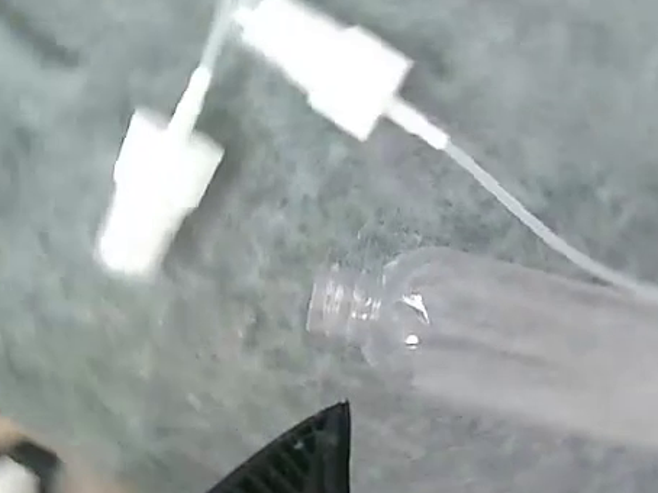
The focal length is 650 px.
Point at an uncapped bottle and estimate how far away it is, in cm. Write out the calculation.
Pixel: (521, 338)
Edges: (504, 417), (540, 272)
Span in the image = sqrt((540 - 504)^2 + (417 - 272)^2) = 149 px
Actual span: about 5.0 cm
Distance = focal length * actual span / span in the image = 650 * 5.0 / 149 = 21.8 cm
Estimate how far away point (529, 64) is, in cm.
17.7
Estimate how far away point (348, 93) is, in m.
0.163
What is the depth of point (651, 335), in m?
0.206
